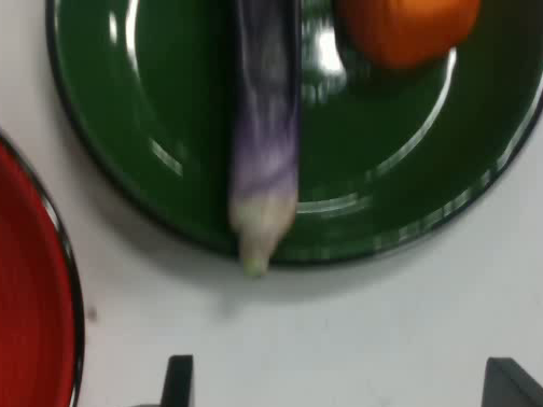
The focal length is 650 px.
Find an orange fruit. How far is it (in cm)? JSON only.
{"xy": [409, 26], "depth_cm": 26.6}
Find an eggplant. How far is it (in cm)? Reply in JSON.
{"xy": [264, 141], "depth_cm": 26.6}
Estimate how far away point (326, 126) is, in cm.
30.7
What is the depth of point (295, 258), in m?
0.285
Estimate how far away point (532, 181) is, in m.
0.311
